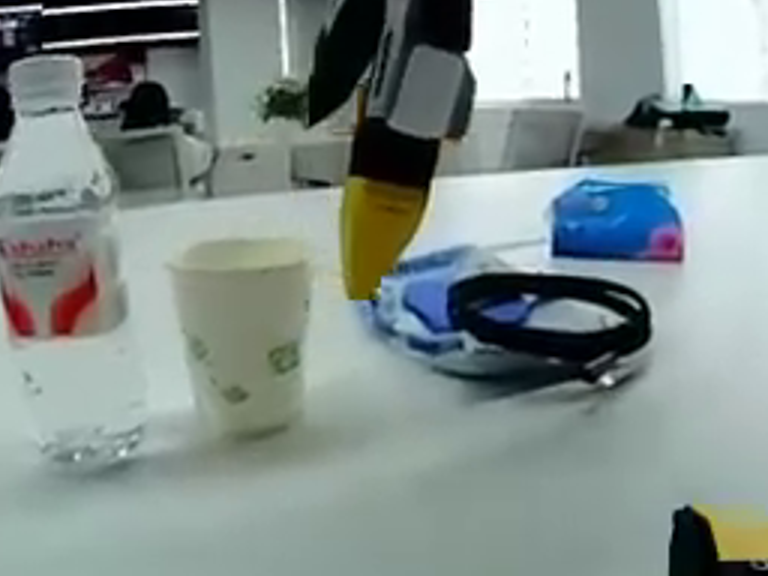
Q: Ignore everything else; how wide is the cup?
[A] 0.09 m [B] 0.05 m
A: B
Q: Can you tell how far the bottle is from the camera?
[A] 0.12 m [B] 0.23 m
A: B
